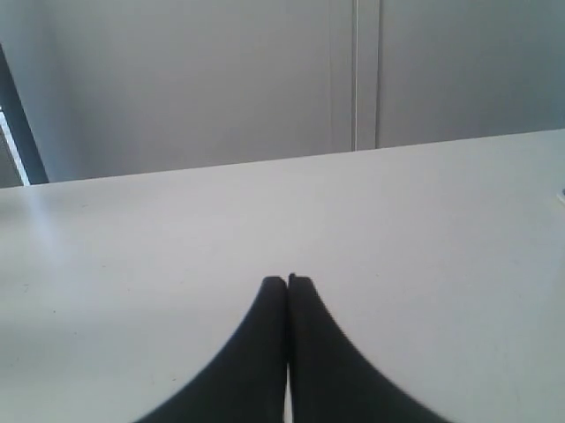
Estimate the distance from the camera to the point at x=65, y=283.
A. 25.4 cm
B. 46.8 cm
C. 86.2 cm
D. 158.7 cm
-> B
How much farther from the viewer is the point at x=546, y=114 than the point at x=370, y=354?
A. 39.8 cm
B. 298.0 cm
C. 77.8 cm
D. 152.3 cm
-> C
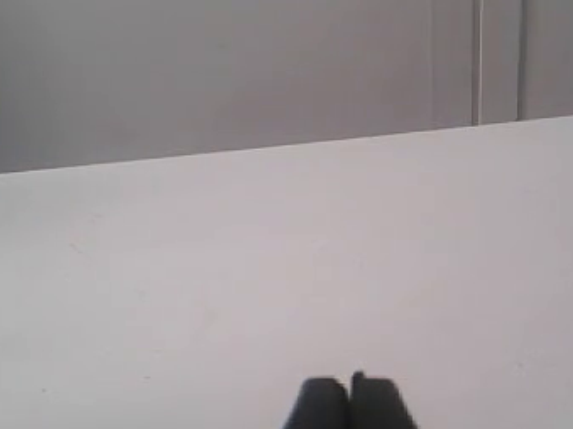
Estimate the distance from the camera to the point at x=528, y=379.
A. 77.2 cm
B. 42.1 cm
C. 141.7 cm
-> B
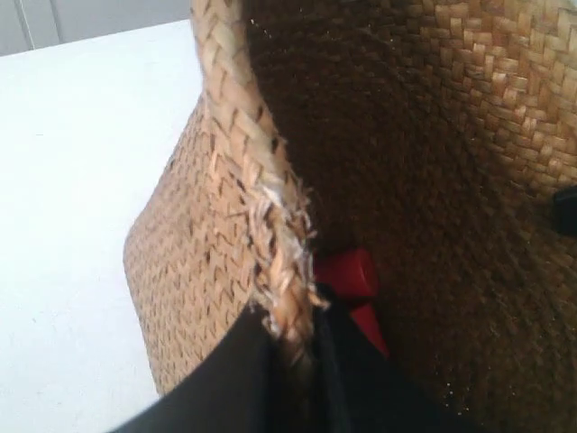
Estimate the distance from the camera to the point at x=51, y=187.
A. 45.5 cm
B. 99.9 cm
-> A
